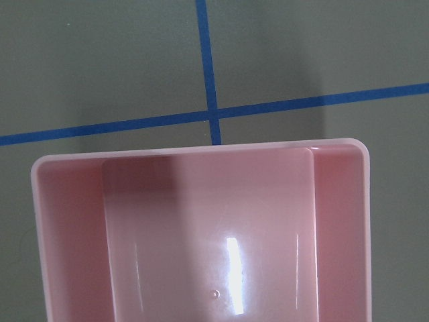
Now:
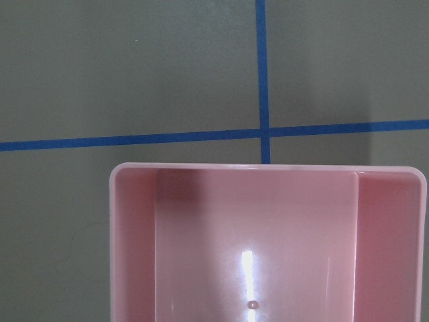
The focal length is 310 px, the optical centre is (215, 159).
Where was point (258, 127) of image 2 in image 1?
[205, 108]
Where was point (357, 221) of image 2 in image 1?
[315, 200]
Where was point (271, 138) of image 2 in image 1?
[220, 120]
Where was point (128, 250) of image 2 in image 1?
[66, 249]
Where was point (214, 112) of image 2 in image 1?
[158, 96]
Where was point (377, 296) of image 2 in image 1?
[335, 276]
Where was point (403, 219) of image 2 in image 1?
[352, 195]
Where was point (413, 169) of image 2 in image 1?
[355, 141]
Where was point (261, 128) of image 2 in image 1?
[209, 110]
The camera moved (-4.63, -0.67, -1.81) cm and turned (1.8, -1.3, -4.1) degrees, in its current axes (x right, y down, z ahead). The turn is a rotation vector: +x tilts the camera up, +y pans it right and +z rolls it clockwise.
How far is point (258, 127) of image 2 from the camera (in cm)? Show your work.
Match in image 1: (205, 108)
Lens distortion: small
Without the rotation = (205, 108) rotated by (-1.8, 1.3, 4.1) degrees = (215, 118)
Parallax in x = 215 - 258 = -43 px
Pixels from centre = 215 - 215 = 0 px
Depth = (focal length * move right - pixels from centre * move ahead) / parallax = (310 * (-4.63) - 0 * (-1.81)) / (-43) = (-1435.3 - 0) / (-43) = -1435.3 / (-43) = 33.4 cm
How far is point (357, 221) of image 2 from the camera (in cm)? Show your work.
Match in image 1: (315, 200)
Lens distortion: small
Without the rotation = (315, 200) rotated by (-1.8, 1.3, 4.1) degrees = (320, 218)
Parallax in x = 320 - 357 = -37 px
Pixels from centre = 320 - 215 = 105 px
Depth = (focal length * move right - pixels from centre * move ahead) / parallax = (310 * (-4.63) - 105 * (-1.81)) / (-37) = (-1435.3 - (-190.05)) / (-37) = -1245.25 / (-37) = 33.7 cm
